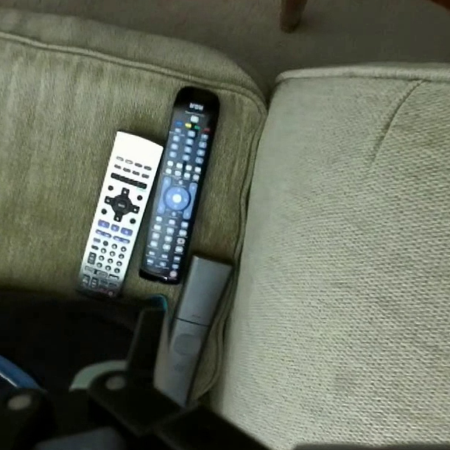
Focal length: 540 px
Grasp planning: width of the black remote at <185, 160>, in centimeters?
4.8
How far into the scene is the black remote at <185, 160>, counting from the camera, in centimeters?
57.2
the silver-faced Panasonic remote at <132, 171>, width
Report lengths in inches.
2.0
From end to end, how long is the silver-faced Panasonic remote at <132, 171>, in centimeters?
18.4
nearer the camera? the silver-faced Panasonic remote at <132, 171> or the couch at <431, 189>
couch
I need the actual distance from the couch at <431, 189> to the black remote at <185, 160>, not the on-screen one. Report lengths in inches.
11.6
